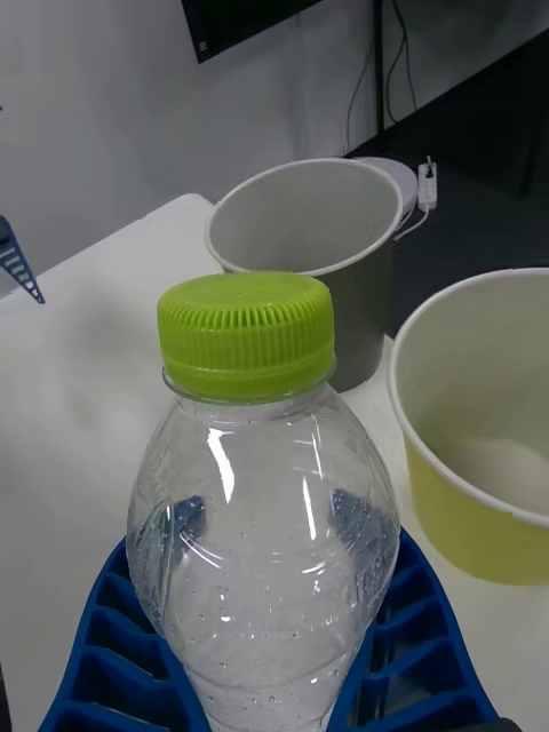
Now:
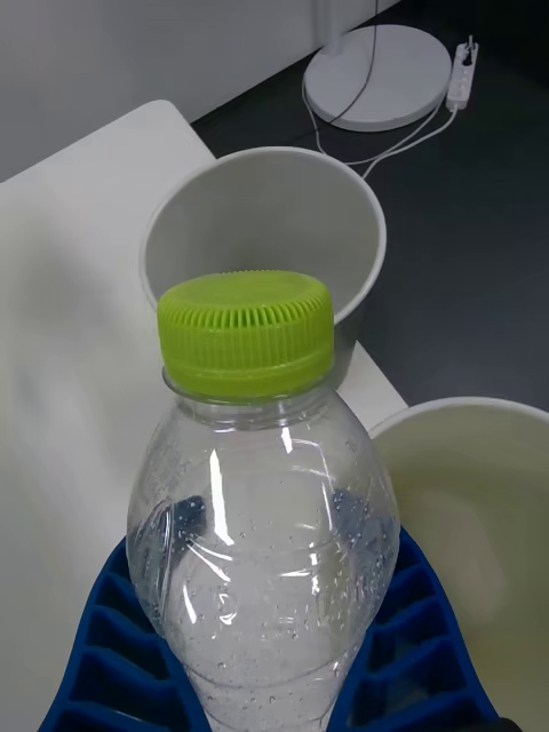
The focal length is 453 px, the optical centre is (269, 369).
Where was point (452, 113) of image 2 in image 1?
[425, 212]
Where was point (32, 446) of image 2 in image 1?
[91, 457]
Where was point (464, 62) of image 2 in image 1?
[427, 176]
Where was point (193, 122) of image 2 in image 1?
hidden
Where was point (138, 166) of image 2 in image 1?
[174, 238]
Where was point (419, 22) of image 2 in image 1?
[383, 154]
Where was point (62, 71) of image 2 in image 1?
[94, 205]
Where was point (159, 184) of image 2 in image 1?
[193, 247]
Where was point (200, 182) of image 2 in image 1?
[247, 190]
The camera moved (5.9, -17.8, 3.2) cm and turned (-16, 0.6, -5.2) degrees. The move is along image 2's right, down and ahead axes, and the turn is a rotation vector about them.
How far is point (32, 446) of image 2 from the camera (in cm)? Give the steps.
Match in image 1: (91, 457)
Lens distortion: small
Corrected for the turn = (91, 457) rotated by (16, -0.6, 5.2) degrees = (86, 313)
Parallax in y = 313 - 446 = -133 px
Pixels from centre = 313 - 369 = -56 px
Depth = (focal length * move down - pixels from centre * move ahead) / parallax = (453 * (-17.8) - (-56) * 3.2) / (-133) = (-8063.4 - (-179.2)) / (-133) = -7884.2 / (-133) = 59.3 cm
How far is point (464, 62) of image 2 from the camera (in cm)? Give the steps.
Match in image 1: (427, 176)
Lens distortion: too large to triangulate
Depth by eye ≈ 181.2 cm
